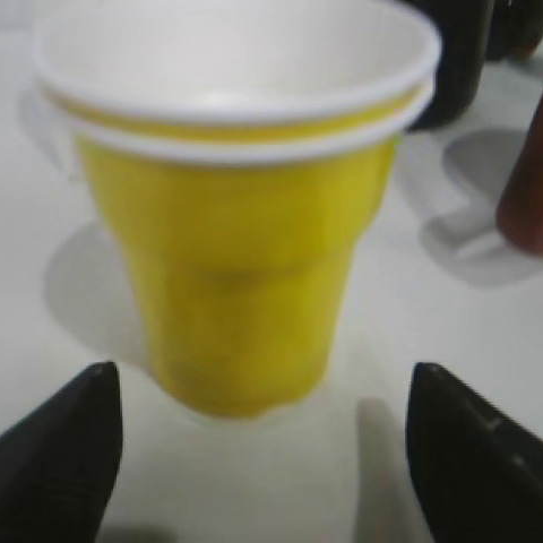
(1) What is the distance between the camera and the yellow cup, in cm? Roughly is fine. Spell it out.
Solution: Nine centimetres
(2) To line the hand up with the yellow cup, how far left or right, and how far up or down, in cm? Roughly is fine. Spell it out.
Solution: Left: zero centimetres and up: five centimetres
